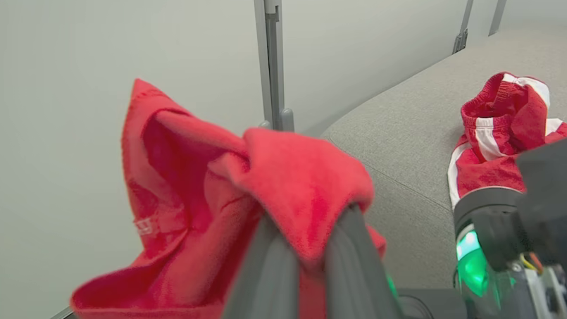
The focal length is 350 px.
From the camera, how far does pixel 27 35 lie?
46.0 cm

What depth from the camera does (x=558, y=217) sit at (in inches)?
2.76

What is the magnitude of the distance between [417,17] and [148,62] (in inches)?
37.04

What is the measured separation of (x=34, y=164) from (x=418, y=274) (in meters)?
0.592

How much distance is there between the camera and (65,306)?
27.09 inches

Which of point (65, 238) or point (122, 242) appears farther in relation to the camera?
point (122, 242)

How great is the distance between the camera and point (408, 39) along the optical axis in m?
1.159

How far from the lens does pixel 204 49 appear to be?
64.6 cm

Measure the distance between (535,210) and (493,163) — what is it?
0.417 metres

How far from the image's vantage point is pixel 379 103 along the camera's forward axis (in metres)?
0.672

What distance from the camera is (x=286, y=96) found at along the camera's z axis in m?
0.864

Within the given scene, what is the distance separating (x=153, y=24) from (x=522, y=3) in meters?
1.413

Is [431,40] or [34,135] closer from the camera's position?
[34,135]

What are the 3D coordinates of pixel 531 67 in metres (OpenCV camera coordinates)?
(0.574, -0.211, 0.727)

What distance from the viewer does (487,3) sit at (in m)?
1.363

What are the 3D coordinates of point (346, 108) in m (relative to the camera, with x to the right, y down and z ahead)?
(0.199, -0.164, 1.081)

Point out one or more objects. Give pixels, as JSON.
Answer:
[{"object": "red cloth", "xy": [285, 177]}]

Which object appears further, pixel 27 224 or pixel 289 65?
pixel 289 65
